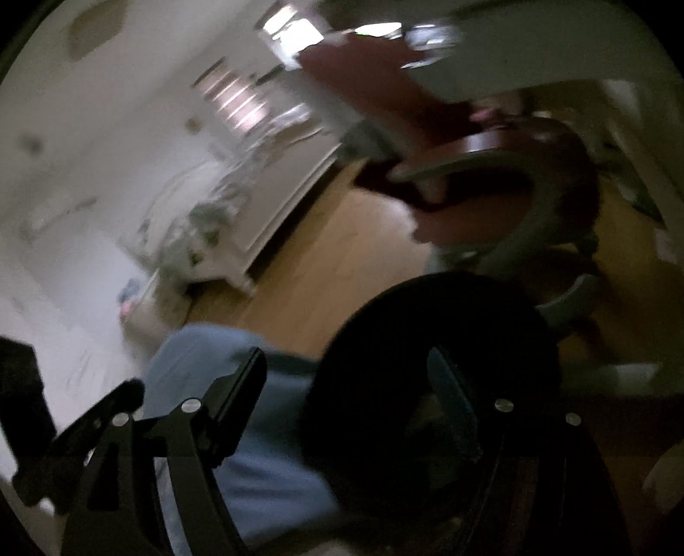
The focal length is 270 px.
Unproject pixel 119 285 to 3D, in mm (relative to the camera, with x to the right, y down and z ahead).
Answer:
(-2620, 67, 2327)

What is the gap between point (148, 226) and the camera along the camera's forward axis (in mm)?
2810

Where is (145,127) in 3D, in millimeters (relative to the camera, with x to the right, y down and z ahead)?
(-2823, -2198, 2592)

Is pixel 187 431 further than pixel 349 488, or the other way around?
pixel 349 488

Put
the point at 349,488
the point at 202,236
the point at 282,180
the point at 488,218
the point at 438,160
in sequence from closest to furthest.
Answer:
the point at 349,488 → the point at 438,160 → the point at 488,218 → the point at 202,236 → the point at 282,180

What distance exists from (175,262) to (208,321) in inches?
38.54

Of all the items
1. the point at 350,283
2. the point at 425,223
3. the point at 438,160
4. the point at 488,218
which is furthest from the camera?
the point at 350,283

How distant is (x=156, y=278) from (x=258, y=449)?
3049mm

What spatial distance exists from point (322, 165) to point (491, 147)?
2.27 m

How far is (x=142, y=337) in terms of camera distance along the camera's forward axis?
89.84 inches

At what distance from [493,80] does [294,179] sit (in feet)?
6.78

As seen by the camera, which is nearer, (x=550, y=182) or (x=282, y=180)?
(x=550, y=182)

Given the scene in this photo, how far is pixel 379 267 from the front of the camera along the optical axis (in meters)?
1.18

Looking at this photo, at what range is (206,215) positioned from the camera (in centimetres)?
152.9

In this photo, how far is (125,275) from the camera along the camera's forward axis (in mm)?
2462

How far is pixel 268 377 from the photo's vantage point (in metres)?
0.32

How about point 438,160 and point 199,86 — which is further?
point 199,86

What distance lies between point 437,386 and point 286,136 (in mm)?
2267

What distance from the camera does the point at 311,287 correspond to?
141.1 cm

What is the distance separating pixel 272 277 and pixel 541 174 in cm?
171.8

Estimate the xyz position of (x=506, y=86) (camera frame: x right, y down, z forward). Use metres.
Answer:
(0.141, -0.166, 0.151)

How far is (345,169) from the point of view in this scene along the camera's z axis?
7.903 ft

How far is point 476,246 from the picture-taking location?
40.5cm
